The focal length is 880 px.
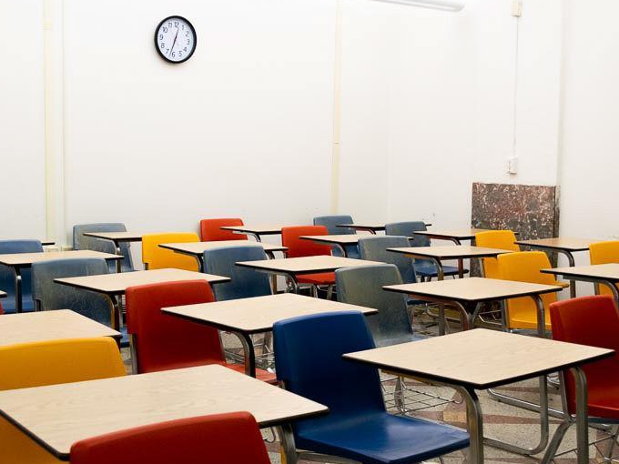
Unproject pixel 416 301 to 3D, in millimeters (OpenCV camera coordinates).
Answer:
(788, 514, 6530)

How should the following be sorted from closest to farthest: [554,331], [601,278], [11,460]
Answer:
[11,460]
[554,331]
[601,278]

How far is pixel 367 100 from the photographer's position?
34.2ft

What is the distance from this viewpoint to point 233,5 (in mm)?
9320

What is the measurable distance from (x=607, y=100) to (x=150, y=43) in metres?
4.39

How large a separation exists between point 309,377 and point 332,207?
23.1 ft

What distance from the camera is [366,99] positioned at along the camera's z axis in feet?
34.2

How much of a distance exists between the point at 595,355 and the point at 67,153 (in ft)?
20.5

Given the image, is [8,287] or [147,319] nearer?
[147,319]

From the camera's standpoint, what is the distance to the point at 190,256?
646cm

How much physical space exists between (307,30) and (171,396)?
7903 mm

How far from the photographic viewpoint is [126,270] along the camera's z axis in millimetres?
8135

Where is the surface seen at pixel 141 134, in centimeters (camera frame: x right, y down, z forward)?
(-167, -97, 879)

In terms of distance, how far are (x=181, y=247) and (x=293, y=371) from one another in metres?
3.34

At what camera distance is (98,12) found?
839cm

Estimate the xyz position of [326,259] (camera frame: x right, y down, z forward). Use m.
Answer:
(0.11, 0.19, 6.02)

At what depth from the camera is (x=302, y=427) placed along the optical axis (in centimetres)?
327

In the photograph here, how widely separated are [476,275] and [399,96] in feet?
8.48

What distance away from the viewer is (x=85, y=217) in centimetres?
840

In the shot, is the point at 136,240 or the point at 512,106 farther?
the point at 512,106

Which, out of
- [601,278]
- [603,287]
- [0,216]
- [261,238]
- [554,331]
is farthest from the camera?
[261,238]

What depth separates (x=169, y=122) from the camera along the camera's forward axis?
8979mm
